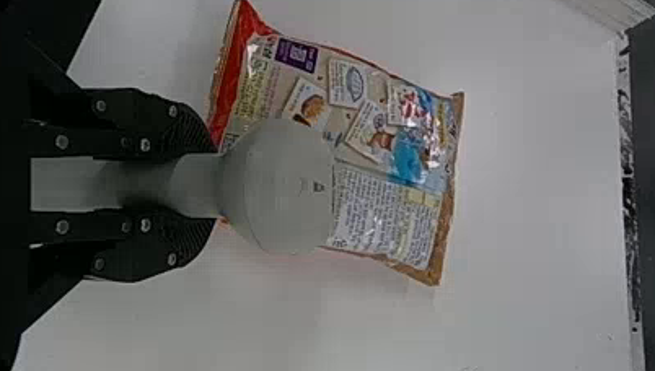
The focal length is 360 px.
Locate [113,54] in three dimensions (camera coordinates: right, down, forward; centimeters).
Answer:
(-15.8, -9.7, 25.7)

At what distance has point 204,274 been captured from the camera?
25.1 cm

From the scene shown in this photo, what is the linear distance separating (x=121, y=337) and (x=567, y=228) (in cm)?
44.3

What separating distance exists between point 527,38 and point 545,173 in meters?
0.176

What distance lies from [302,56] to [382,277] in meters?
0.191

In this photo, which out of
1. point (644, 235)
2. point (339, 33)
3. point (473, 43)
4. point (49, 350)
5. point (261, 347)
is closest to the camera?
point (49, 350)

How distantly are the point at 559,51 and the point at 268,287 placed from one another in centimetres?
47.6

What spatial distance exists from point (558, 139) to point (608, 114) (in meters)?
0.121

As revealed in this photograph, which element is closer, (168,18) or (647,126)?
(168,18)

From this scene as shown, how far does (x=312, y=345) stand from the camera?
0.270 metres

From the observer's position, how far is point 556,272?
1.245 feet

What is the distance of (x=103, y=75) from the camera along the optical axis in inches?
9.92

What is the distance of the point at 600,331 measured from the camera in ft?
1.265

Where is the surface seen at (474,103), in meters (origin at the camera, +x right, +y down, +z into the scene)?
(0.161, -0.090, 0.386)

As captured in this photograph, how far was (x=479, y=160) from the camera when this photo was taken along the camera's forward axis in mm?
372

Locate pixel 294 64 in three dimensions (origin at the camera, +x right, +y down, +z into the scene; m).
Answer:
(-0.024, -0.087, 0.253)

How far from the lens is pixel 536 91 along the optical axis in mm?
428

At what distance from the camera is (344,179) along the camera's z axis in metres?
0.257

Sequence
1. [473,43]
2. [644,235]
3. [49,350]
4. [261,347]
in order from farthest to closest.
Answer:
[644,235]
[473,43]
[261,347]
[49,350]

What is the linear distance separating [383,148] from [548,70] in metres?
0.317

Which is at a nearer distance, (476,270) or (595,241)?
(476,270)

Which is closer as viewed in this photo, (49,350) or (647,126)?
(49,350)

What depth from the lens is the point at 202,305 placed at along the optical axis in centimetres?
24.7
